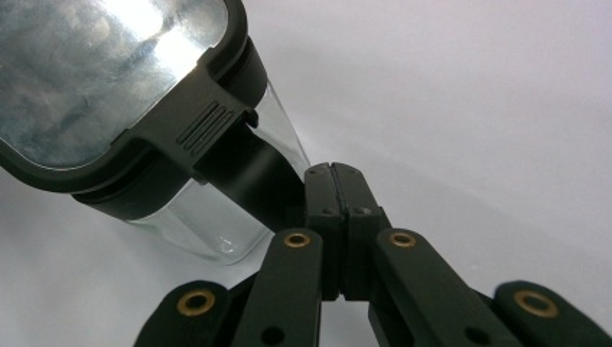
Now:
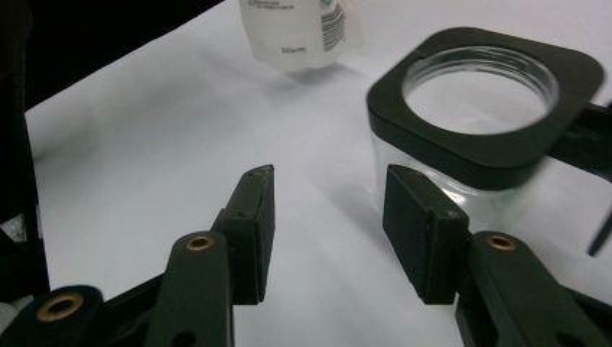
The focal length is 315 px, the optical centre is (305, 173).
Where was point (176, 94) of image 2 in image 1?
out of view
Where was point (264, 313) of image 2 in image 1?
out of view
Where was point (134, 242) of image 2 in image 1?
out of view
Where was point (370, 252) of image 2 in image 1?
[144, 286]
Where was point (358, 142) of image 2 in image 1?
hidden
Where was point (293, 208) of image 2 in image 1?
[77, 253]
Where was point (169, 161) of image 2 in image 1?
out of view
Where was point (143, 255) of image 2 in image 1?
out of view
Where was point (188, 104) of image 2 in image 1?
out of view
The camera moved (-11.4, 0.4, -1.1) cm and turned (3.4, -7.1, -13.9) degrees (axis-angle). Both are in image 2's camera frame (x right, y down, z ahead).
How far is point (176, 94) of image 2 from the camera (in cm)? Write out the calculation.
Match in image 1: out of view, so can't triangulate
Depth ≈ 33.2 cm
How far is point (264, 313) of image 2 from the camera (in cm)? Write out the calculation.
Match in image 1: out of view, so can't triangulate
Depth ≈ 17.4 cm
